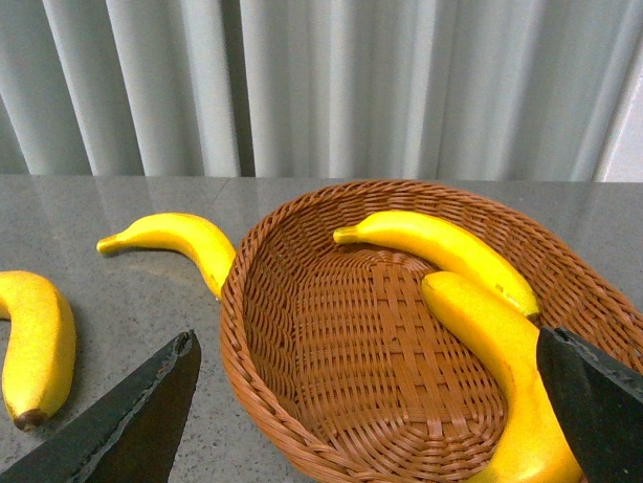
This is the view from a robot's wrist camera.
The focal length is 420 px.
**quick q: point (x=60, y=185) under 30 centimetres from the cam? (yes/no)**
No

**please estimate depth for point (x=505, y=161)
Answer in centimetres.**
Looks like 64.8 centimetres.

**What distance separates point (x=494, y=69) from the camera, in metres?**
That's 0.587 metres.

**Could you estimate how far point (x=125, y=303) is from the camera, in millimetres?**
It's about 372 millimetres away.

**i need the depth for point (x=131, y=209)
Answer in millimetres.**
I'd say 548 millimetres.

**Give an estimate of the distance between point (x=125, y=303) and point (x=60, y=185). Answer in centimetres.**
It's about 36.0 centimetres.

